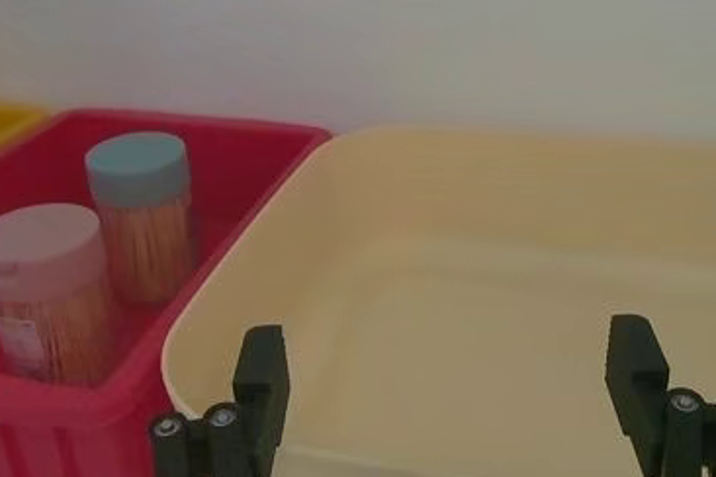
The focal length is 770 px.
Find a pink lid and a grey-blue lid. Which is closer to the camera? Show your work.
Pink lid: pixel (40, 253), depth: about 30.3 cm
Grey-blue lid: pixel (139, 171), depth: about 37.0 cm
Compare the depths: 30.3 < 37.0
Answer: pink lid
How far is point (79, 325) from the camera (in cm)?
31.8
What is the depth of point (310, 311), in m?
0.387
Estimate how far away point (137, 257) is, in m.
0.388
